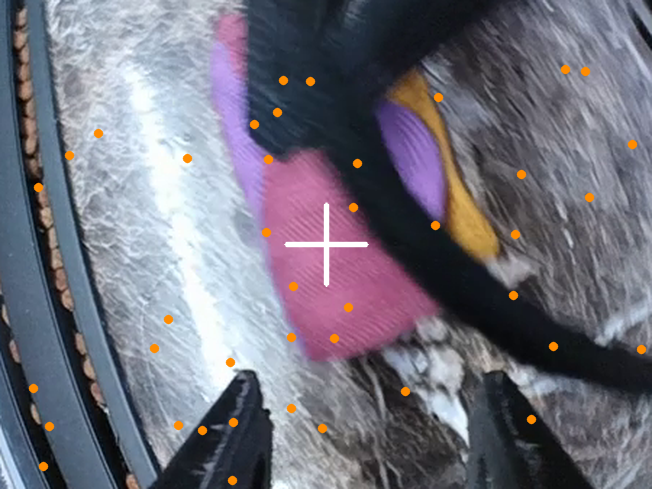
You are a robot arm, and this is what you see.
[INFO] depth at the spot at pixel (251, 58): 10.9cm
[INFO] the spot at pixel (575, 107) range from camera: 14.7cm
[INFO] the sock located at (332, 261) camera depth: 10.9cm
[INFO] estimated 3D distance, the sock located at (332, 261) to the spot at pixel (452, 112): 7.2cm
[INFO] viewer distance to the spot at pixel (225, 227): 15.0cm
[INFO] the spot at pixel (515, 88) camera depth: 14.8cm
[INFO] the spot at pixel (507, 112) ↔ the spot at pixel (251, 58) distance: 8.5cm
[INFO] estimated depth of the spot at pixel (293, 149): 11.5cm
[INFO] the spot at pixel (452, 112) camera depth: 14.9cm
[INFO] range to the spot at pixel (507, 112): 14.8cm
